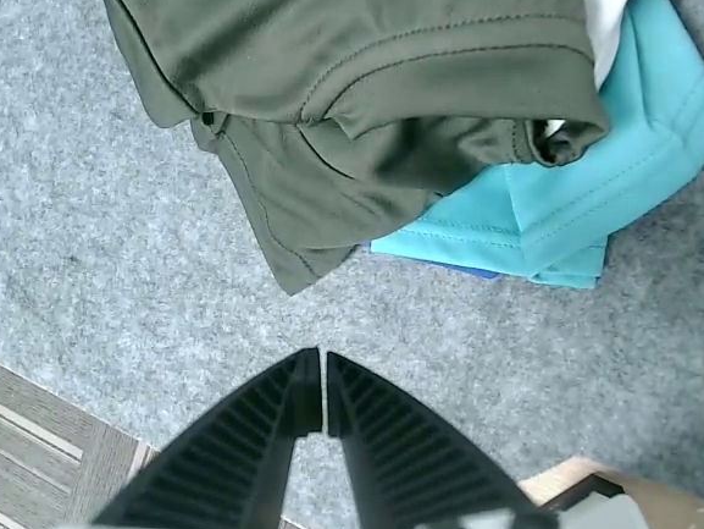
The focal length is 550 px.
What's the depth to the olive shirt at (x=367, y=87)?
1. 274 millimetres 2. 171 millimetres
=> 2. 171 millimetres
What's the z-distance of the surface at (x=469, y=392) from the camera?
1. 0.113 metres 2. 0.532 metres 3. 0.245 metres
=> 3. 0.245 metres
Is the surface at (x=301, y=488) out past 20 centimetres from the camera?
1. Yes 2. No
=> 1. Yes
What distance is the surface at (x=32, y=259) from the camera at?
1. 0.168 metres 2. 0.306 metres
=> 2. 0.306 metres
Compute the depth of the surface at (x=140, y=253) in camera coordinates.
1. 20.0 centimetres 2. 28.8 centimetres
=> 2. 28.8 centimetres
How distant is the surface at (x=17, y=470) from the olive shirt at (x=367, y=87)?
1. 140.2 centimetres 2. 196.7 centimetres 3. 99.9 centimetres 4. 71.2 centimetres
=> 1. 140.2 centimetres
